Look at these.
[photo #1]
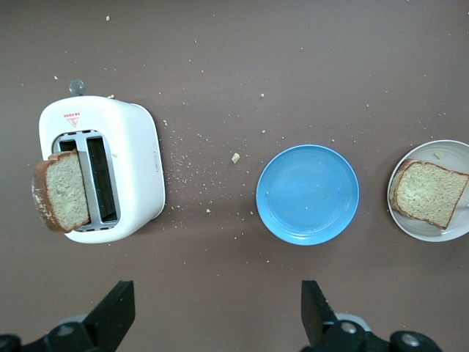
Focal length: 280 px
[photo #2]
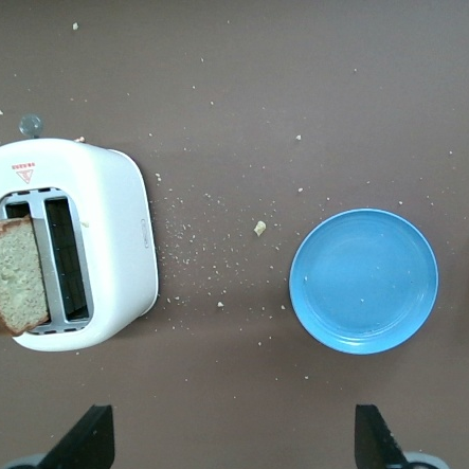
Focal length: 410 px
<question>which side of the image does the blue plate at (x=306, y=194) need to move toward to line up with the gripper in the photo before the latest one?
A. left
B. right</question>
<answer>A</answer>
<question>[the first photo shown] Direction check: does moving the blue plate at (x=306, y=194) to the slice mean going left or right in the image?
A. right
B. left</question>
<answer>B</answer>
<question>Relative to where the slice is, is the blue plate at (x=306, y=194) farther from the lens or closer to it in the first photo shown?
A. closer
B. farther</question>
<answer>B</answer>
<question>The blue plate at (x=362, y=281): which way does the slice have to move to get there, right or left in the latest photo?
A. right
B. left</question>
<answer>A</answer>
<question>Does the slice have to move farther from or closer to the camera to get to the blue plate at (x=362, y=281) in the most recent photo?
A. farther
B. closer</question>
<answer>A</answer>
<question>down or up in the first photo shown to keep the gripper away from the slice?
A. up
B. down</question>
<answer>B</answer>
